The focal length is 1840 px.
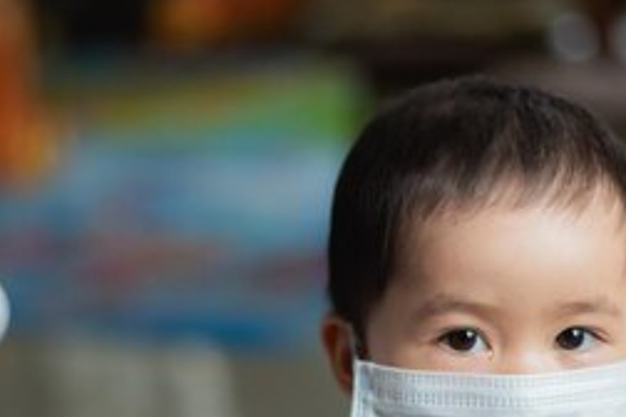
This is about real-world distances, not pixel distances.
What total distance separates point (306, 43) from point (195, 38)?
0.48 metres

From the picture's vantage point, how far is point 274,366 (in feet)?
11.7

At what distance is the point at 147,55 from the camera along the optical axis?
738 cm

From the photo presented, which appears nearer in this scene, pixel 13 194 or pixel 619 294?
pixel 619 294

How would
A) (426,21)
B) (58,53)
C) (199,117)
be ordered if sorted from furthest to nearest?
(58,53)
(199,117)
(426,21)

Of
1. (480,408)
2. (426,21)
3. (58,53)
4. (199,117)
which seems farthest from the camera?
(58,53)

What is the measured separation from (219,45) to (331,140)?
1.85m

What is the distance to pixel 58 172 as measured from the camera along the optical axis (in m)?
5.48

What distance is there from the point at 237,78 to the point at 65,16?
46.6 inches

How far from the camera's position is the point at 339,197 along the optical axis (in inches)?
38.4

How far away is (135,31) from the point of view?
778 centimetres

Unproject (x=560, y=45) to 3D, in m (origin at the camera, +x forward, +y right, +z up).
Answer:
(5.01, 0.67, 0.44)

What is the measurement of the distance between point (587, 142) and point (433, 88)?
0.09 metres

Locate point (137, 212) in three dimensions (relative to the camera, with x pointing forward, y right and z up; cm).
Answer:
(491, -47, -1)

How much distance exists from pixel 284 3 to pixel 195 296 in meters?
3.61

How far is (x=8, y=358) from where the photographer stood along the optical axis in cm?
373

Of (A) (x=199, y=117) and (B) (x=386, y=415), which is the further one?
(A) (x=199, y=117)

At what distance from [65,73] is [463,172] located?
6.35m

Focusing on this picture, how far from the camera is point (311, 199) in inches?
193

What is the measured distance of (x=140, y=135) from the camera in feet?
19.7

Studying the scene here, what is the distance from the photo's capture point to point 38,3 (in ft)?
25.4

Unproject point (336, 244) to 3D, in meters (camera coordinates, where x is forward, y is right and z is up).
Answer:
(0.98, 0.01, -0.02)

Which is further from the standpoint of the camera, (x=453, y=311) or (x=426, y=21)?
(x=426, y=21)
